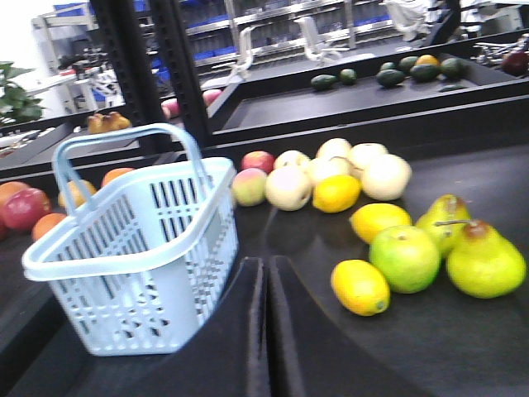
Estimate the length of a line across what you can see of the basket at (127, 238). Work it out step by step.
Actual size ≈ 23.1 cm
Edge pixels: (64, 219), (229, 269)
Apparent size = √((229 − 64)² + (269 − 219)²) = 172 px
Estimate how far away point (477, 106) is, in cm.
87.3
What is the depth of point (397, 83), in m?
1.453
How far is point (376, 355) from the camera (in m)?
0.428
